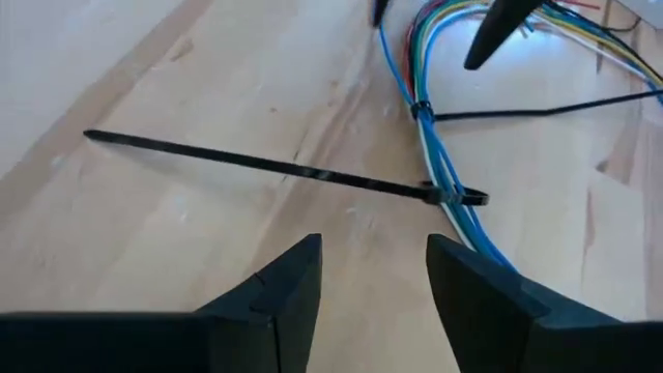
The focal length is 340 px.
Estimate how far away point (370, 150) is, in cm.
19.1
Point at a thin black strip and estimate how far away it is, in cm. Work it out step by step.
Position in the image: (429, 195)
Edge pixels: (87, 137), (486, 203)
Span in the image = √((486 − 87)² + (203 − 137)²) = 404 px
Real span ≈ 21.1 cm
Depth = focal length × real span ÷ span in the image = 340 × 21.1 ÷ 404 = 17.8 cm
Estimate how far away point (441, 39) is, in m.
0.239
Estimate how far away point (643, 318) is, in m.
0.201
